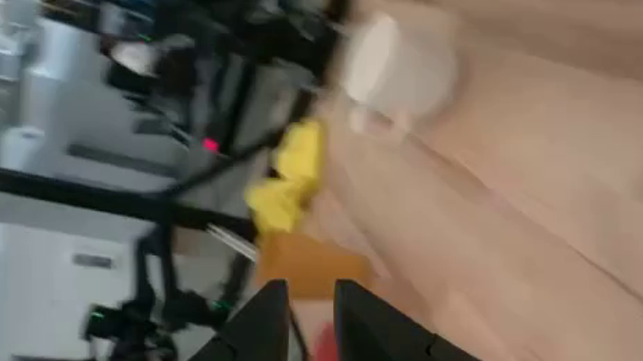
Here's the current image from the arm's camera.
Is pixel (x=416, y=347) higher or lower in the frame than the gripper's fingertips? lower
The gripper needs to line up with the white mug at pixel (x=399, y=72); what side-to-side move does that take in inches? 4.3 inches right
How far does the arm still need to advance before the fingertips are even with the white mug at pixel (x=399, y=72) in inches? roughly 14.2 inches
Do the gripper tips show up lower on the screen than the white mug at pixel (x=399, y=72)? yes
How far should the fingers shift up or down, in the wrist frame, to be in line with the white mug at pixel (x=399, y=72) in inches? 1.4 inches up
